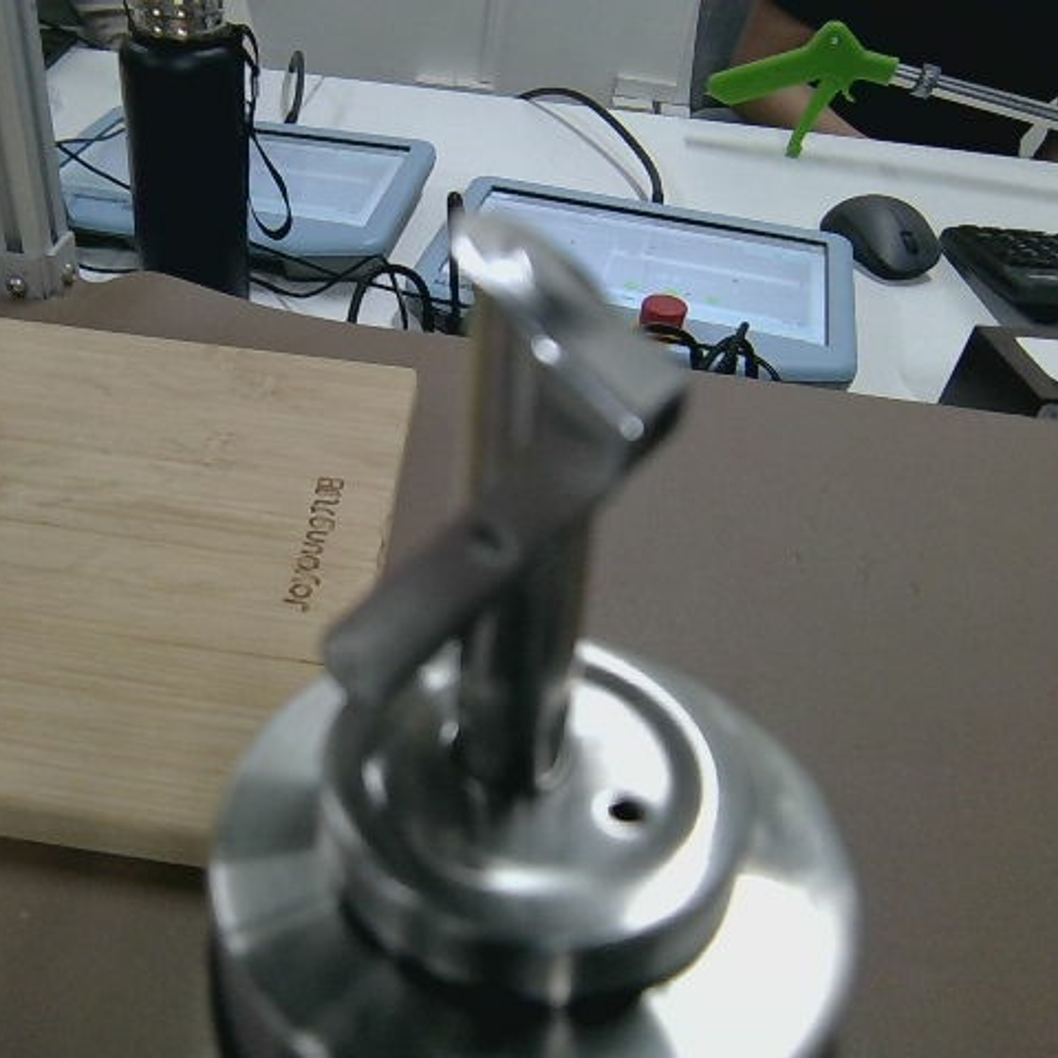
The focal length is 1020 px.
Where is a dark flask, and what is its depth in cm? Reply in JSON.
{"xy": [184, 56], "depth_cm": 55.9}
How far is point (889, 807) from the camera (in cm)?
30.5
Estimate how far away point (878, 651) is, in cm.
35.5
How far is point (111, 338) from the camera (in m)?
0.448
